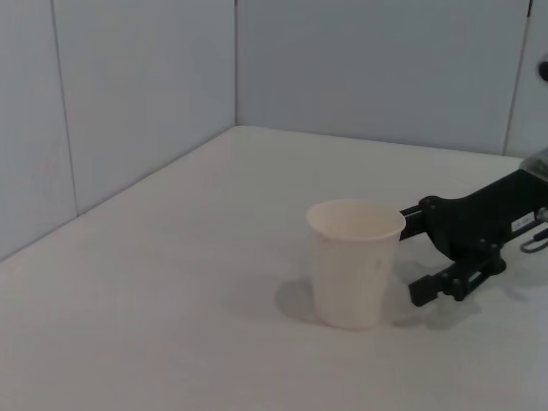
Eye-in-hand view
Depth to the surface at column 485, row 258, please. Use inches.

Around 17.7 inches.

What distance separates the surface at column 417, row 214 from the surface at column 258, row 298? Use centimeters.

Around 14.1 centimeters.

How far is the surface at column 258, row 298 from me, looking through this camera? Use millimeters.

Around 496 millimeters.

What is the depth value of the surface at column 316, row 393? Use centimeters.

Around 39.7 centimeters.

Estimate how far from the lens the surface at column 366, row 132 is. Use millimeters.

Around 878 millimeters.

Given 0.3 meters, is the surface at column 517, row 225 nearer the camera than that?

No.

